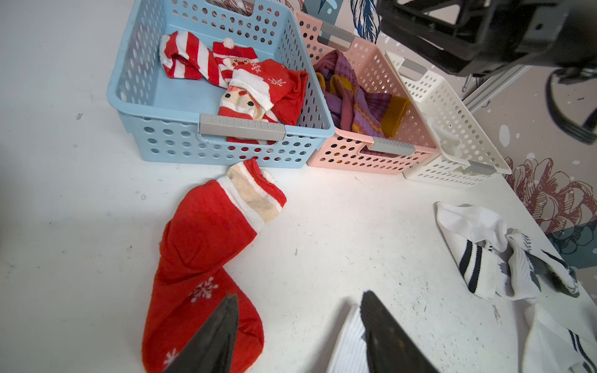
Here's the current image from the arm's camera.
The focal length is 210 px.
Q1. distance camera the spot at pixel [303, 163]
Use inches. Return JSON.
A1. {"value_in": 11.4}

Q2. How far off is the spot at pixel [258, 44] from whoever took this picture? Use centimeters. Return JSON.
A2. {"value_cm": 40.8}

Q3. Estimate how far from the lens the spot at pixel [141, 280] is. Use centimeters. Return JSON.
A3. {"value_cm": 17.8}

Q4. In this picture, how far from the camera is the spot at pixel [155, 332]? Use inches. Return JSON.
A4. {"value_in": 6.1}

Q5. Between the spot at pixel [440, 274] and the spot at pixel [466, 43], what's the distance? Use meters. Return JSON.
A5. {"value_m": 0.298}

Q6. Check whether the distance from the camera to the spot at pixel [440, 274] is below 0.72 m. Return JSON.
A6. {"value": true}

